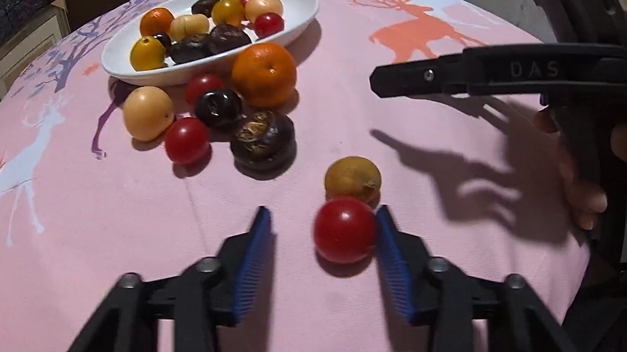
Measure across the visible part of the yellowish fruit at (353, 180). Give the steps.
Actual span ≈ 2.8 cm
Edges: (325, 175), (381, 185)
Apparent span = √((381 - 325)² + (185 - 175)²) = 57 px
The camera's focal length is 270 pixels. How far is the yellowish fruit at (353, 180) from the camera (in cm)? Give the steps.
Distance from the camera = focal length × actual span / apparent span = 270 × 2.8 / 57 = 13.3 cm
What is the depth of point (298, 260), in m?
0.12
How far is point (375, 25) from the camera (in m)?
0.30
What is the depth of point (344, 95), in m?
0.21
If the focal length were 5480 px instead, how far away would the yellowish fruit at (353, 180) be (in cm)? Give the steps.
Distance from the camera = focal length × actual span / apparent span = 5480 × 2.8 / 57 = 269.2 cm
